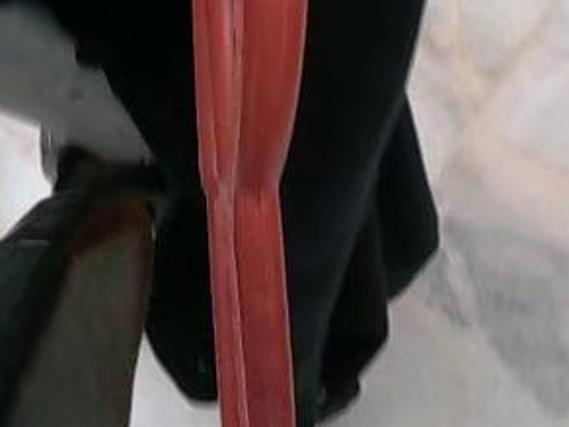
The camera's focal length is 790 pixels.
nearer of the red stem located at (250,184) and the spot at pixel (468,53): The red stem located at (250,184)
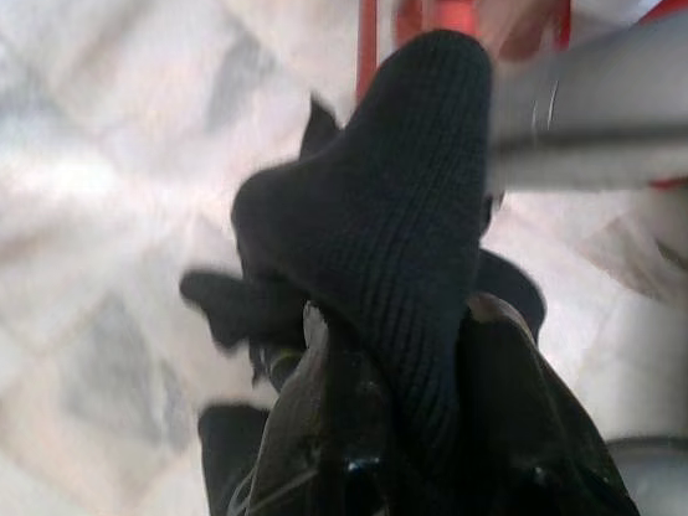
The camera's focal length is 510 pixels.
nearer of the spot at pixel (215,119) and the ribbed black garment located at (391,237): The ribbed black garment located at (391,237)
